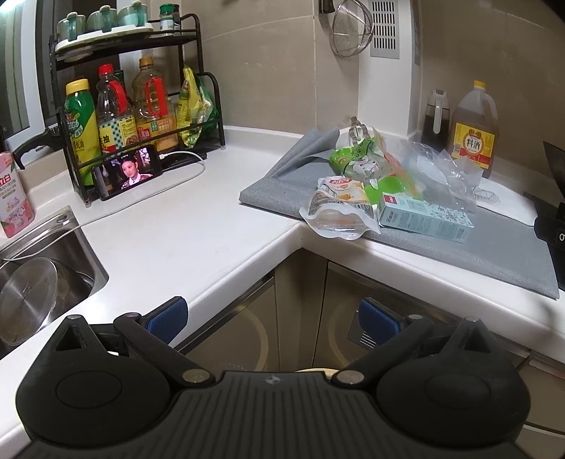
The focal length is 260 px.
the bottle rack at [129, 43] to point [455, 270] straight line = 78.6 centimeters.
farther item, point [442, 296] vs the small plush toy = Not found.
